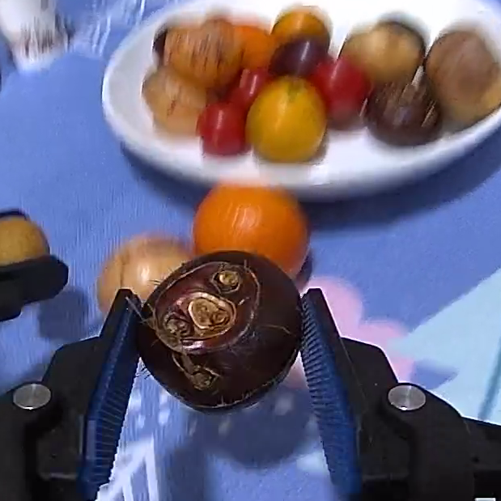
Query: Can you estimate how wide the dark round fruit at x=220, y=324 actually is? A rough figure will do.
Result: 0.04 m
